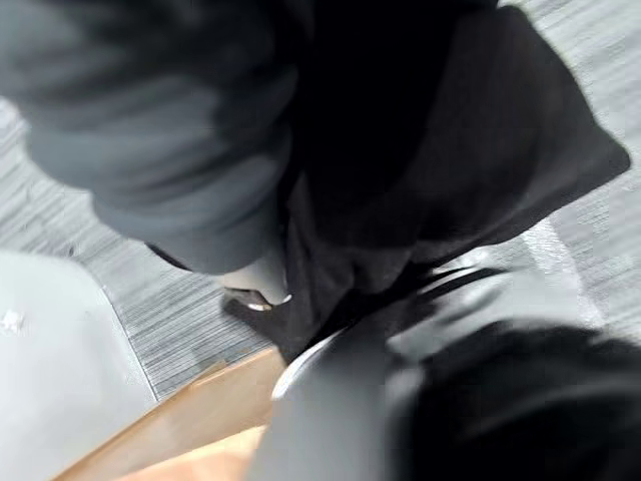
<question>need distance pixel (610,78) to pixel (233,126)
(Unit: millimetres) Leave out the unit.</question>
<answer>847</answer>
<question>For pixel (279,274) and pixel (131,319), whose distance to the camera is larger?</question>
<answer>pixel (131,319)</answer>
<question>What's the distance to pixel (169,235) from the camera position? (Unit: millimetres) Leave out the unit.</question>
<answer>92</answer>
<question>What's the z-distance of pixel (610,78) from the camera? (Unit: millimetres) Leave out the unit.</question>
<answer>576</answer>
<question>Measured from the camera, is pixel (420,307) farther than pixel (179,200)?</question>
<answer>Yes.</answer>
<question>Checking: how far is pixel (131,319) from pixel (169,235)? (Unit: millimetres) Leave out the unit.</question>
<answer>846</answer>
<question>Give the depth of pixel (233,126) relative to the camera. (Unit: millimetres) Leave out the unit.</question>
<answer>68</answer>
